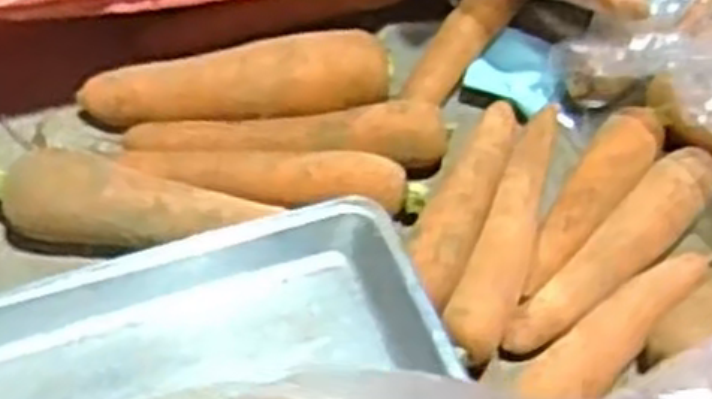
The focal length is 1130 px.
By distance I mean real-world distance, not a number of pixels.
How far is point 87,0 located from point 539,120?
1.041ft

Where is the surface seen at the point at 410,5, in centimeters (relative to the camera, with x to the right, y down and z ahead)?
(4.3, -15.1, 87.7)

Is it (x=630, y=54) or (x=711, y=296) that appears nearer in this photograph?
(x=711, y=296)

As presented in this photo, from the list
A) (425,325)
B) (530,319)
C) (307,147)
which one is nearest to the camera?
(425,325)

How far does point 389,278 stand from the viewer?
56.5 centimetres

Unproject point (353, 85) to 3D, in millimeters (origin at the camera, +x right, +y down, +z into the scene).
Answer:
(-1, -77, 765)

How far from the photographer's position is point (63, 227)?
0.702 m

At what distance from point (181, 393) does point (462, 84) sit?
1.205 feet

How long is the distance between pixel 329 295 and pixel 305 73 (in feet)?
0.794

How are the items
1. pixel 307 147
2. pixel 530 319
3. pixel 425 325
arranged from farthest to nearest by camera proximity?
pixel 307 147 > pixel 530 319 > pixel 425 325

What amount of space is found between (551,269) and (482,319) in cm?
7.3

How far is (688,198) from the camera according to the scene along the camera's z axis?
0.730m

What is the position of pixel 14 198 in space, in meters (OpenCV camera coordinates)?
(-0.210, -0.001, 0.705)

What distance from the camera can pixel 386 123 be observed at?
74.8 cm

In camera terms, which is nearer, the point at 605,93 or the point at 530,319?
the point at 530,319

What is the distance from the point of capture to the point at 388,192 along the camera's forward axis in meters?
0.725

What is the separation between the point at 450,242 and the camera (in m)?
0.693

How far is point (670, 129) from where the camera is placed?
2.545 feet

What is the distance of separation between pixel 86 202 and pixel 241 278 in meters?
0.170

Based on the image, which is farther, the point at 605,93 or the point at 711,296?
the point at 605,93

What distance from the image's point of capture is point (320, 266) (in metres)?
0.571

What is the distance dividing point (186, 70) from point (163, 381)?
11.58 inches

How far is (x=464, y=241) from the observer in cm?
69.5
